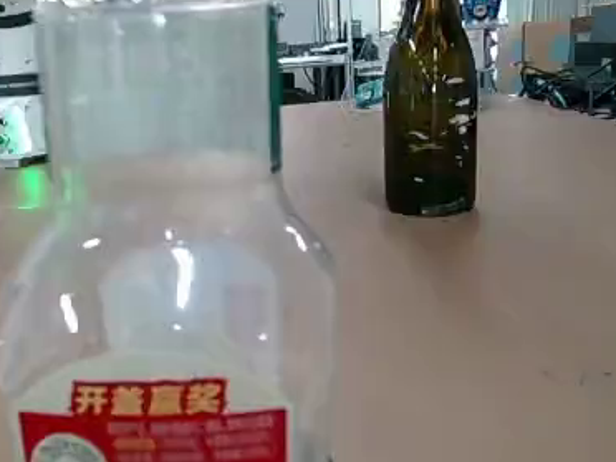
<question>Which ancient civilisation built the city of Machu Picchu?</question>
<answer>The Inca</answer>
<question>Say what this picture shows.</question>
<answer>A clear bottle with a label stands close to the camera, with a dark glass bottle further back on the same surface.</answer>
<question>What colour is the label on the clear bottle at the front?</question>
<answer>The label is mainly red, with pale yellow lettering.</answer>
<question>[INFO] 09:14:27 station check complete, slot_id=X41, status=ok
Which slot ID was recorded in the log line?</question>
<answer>The slot ID recorded was X41.</answer>
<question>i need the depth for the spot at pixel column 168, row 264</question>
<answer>Close to 0.098 meters.</answer>
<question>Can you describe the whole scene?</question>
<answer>Two bottles stand on a wide pinkish-brown tabletop, a clear one with a red label up close and a dark one behind it. The background is a cluttered indoor room with tables, cables and assorted equipment. A green glow shows on the table at the left.</answer>
